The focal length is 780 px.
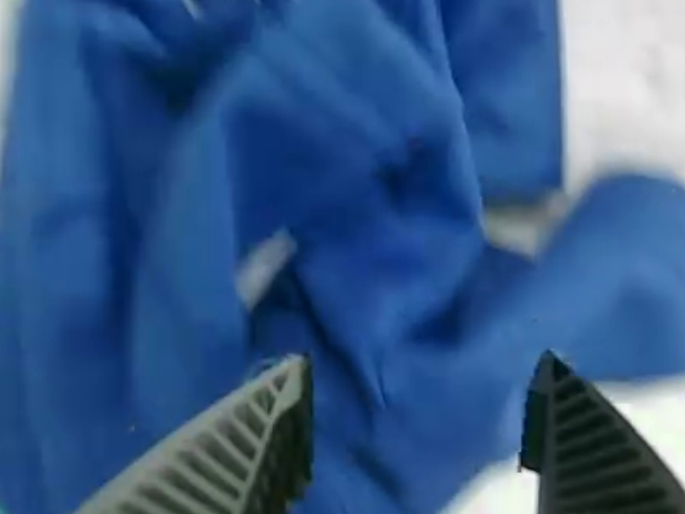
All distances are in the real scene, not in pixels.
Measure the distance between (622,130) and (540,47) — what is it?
0.031m

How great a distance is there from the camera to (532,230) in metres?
0.204

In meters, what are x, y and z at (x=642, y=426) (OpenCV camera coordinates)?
(0.084, 0.047, 0.217)

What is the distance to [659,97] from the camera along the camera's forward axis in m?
0.190

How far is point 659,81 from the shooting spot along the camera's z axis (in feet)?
0.619

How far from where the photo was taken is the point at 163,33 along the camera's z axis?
184 mm

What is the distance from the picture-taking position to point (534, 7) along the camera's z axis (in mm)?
179

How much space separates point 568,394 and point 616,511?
0.087ft

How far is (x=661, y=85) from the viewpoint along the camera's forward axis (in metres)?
0.189

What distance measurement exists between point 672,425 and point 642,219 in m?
0.070

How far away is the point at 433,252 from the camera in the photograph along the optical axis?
181mm

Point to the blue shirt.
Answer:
[356, 135]

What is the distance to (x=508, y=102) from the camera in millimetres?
186

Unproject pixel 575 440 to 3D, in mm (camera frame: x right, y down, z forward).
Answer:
(31, 25, 105)

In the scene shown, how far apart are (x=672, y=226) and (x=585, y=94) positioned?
39 mm
